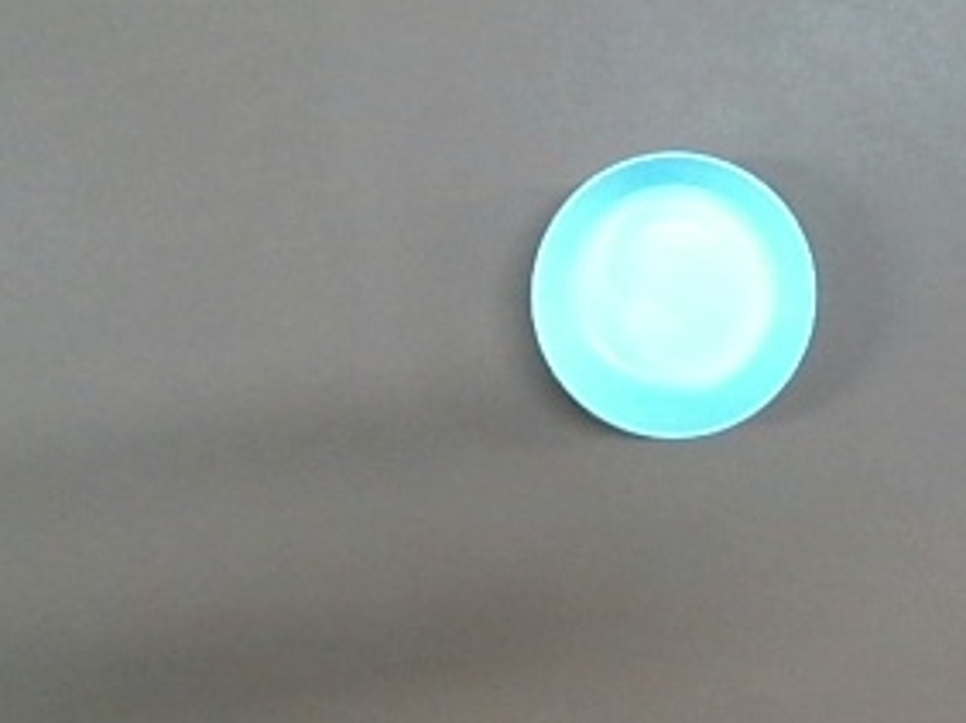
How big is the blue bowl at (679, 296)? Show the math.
Actual size ≈ 12.4 cm
Edges: (673, 152), (673, 440)
Size in pixels = 440 − 152 = 288 px
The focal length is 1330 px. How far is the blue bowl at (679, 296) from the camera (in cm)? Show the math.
Depth = focal length × actual size ÷ size in pixels = 1330 × 12.4 ÷ 288 = 57.3 cm
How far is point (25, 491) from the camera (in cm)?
62.6
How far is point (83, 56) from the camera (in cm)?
58.6
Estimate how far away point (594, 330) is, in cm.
59.4
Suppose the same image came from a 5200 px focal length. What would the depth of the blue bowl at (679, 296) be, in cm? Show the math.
Depth = focal length × actual size ÷ size in pixels = 5200 × 12.4 ÷ 288 = 223.9 cm
